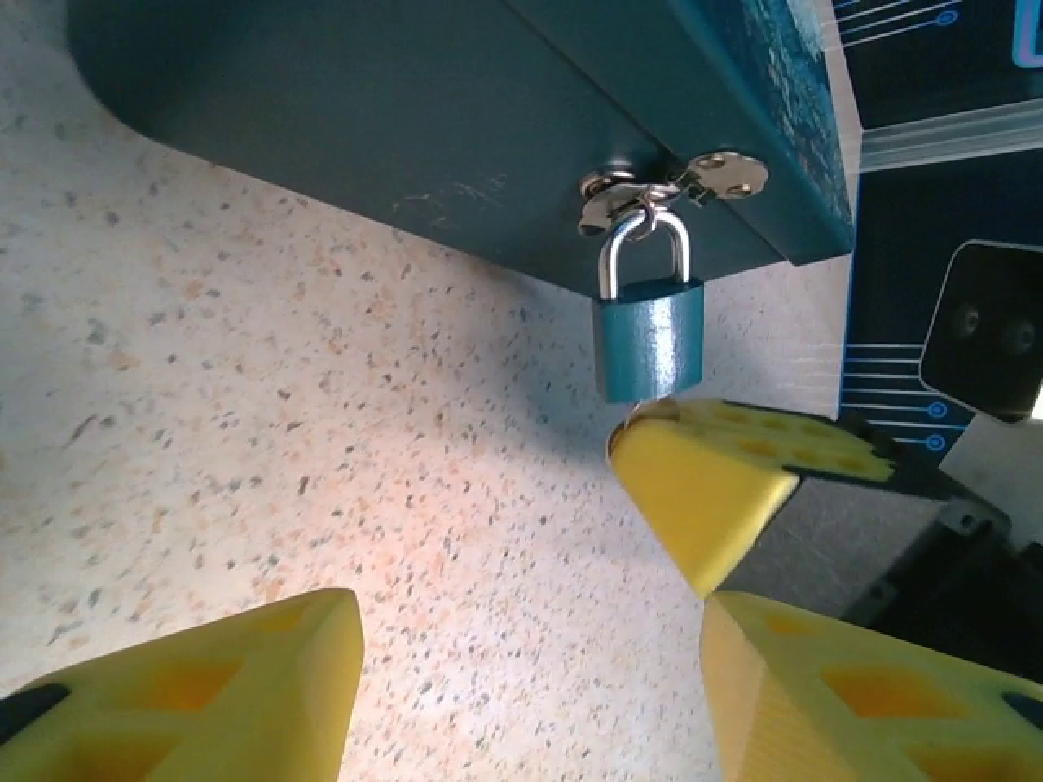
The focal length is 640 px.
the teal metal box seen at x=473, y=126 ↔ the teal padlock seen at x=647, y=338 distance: 57 millimetres
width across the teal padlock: 24 millimetres
